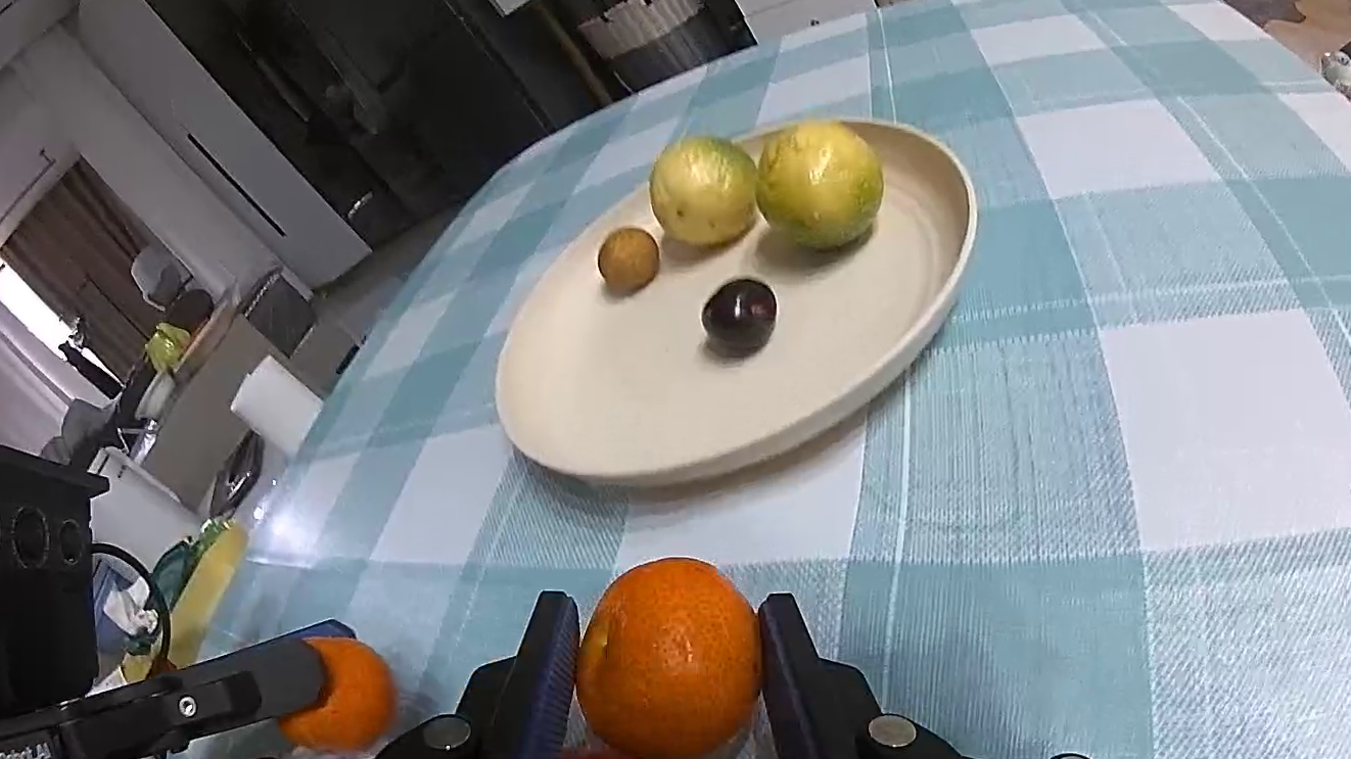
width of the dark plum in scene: 2.6 cm
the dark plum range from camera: 20.6 cm
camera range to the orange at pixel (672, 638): 10.9 cm
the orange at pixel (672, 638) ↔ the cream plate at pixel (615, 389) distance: 15.2 cm
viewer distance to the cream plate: 24.7 cm
